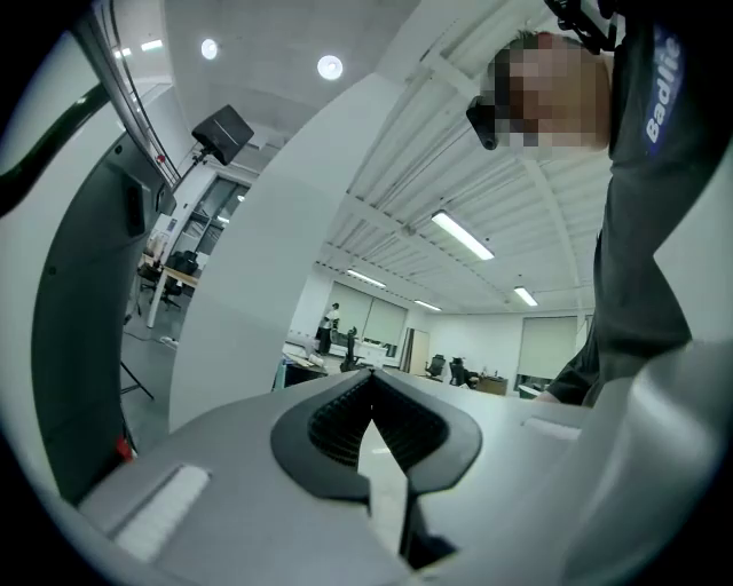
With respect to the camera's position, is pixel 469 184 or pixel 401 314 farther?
pixel 401 314

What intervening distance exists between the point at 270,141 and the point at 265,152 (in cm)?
43.4

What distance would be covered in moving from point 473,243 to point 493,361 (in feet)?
12.535

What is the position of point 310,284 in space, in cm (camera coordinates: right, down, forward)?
(-192.7, -11.2, 556.5)

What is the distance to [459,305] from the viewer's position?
15.812ft

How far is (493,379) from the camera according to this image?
3678 millimetres

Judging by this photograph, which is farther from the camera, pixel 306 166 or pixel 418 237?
pixel 418 237

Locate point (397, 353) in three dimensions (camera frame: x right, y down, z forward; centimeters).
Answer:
(94.8, 213.3, 535.8)

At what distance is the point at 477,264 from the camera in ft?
10.073

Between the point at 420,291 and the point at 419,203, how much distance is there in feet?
10.243

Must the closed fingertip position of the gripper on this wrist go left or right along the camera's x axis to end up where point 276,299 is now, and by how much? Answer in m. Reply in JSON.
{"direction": "left", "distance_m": 0.219}

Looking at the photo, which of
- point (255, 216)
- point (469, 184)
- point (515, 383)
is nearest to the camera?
point (255, 216)

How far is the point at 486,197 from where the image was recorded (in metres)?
1.662

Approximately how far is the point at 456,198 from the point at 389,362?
4.881m

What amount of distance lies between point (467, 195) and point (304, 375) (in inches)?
93.52

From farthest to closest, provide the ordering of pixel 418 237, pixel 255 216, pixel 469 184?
pixel 418 237 > pixel 469 184 > pixel 255 216

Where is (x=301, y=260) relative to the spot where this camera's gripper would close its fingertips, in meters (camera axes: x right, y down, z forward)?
(-0.171, -0.120, 0.290)

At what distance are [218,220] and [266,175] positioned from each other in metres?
7.160

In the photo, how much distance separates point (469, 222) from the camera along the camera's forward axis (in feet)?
7.063

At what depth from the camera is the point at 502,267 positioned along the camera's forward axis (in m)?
2.833

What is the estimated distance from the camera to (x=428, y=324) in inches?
216.90

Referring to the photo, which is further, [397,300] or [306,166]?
[397,300]

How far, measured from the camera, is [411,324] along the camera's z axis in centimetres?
529.9

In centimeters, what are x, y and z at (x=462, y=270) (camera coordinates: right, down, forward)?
(188.1, -34.5, 322.1)

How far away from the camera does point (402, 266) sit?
413.8 centimetres

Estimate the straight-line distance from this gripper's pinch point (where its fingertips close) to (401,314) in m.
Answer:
5.435

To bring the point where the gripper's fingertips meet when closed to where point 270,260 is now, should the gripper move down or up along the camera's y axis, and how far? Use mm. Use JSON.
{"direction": "up", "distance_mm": 118}
